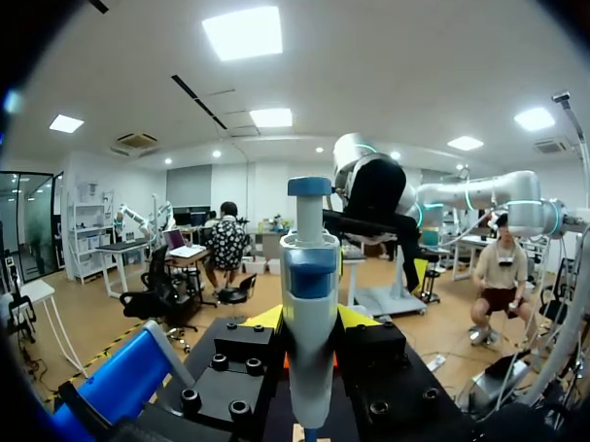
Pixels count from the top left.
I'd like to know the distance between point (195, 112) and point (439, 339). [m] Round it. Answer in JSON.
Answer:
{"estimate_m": 4.0}
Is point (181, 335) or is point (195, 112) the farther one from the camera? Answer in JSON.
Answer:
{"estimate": "point (195, 112)"}
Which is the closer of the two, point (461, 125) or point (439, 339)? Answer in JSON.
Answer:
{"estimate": "point (439, 339)"}
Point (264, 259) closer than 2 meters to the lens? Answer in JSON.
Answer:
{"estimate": false}
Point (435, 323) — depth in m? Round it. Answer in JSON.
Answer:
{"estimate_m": 1.7}
